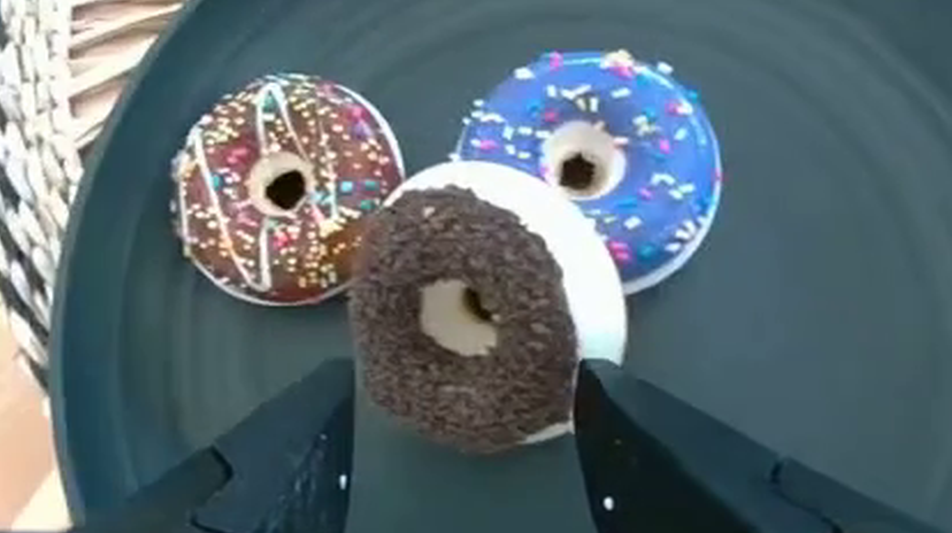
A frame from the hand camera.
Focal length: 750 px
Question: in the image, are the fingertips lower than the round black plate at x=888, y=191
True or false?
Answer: True.

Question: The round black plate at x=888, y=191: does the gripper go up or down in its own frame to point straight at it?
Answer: up

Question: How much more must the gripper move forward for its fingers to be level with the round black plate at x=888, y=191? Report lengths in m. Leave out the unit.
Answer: 0.042

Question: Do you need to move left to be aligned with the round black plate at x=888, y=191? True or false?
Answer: False.

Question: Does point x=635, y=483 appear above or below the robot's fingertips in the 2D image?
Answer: Below.

